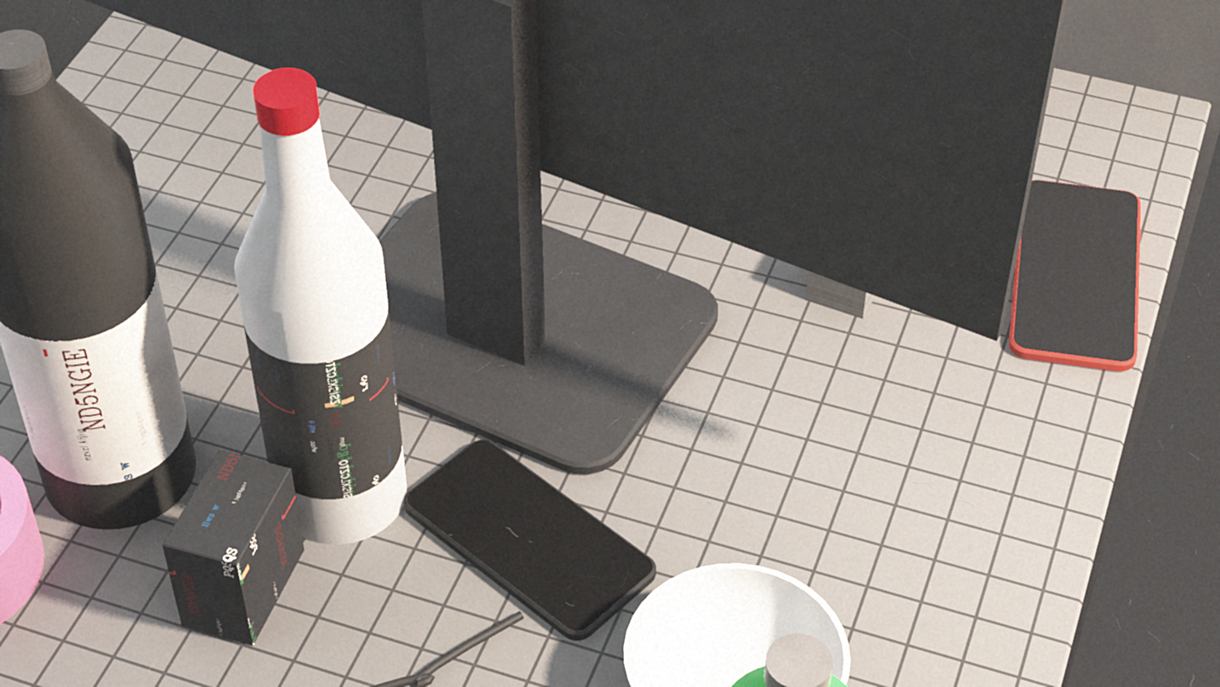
Prompt: What depth would a depth sensor at the camera report for the bottle at pixel column 84, row 306? (Unit: centimetres) Leave out the unit.
Response: 108.7

Prompt: how far the bottle at pixel column 84, row 306 from pixel column 109, row 448
(Unit: centimetres) Leave out the unit.
Response: 10.9

Prompt: please estimate depth for the phone at pixel column 1078, row 277
(Unit: centimetres) Leave out the unit.
Response: 134.4

Prompt: How long would a straight line from the phone at pixel column 1078, row 277 to pixel column 1117, row 515 be? (Unit: centimetres) Leave out the unit.
Response: 102.8

Prompt: If I drew a straight line from the box at pixel column 234, row 547 to the monitor at pixel column 678, row 131, how long would it be? (Unit: centimetres) Leave out the unit.
Response: 31.9

Prompt: what depth is the monitor at pixel column 678, row 131 at
(Unit: centimetres) Leave out the unit.
Response: 113.0

Prompt: Give me the range from the camera to the box at pixel column 234, row 547. (Unit: centimetres) Leave out the unit.
Response: 111.4

